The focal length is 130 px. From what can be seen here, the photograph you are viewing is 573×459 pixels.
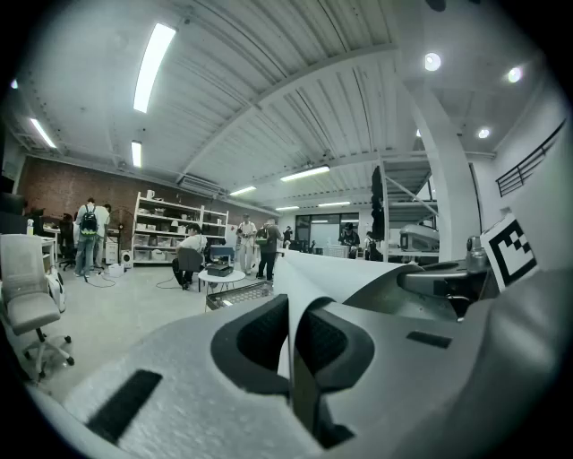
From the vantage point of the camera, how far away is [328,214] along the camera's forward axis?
578.2cm

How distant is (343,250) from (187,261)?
8.672 feet

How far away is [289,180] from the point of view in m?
3.987

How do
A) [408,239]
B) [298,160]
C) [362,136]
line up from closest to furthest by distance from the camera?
1. [408,239]
2. [362,136]
3. [298,160]

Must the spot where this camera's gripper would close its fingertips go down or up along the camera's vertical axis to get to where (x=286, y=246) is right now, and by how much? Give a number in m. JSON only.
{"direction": "down", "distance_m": 0.485}

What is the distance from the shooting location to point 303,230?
241.17 inches

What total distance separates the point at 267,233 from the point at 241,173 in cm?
193.5

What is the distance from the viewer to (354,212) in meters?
5.321

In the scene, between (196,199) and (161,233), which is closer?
(161,233)

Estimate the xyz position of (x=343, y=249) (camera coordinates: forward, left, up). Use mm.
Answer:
(2143, -954, -365)

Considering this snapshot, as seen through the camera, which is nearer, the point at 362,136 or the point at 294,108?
the point at 294,108

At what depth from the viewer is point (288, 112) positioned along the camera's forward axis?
5.262 ft

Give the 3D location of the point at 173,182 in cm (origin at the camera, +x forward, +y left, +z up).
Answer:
(363.8, 380.2, 153.0)

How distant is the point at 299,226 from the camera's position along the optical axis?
6.196m

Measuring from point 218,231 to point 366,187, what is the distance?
218.12 inches

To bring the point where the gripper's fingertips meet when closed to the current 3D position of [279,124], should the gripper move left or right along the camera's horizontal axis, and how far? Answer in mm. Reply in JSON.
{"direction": "left", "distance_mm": 111}

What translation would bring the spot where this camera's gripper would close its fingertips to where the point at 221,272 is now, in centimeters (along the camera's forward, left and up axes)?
(112.9, 65.4, -39.8)

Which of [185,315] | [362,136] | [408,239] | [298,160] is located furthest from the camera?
[298,160]

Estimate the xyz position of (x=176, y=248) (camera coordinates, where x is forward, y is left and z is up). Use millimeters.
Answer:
(1913, 1857, -356)

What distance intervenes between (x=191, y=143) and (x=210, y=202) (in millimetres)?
2815

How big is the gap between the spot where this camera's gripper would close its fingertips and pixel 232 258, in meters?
3.698

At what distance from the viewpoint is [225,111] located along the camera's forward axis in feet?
5.031

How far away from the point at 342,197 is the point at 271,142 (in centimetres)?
336.0

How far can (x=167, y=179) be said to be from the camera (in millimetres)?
3488

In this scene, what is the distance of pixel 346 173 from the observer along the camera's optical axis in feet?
10.557

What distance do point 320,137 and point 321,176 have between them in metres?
1.479
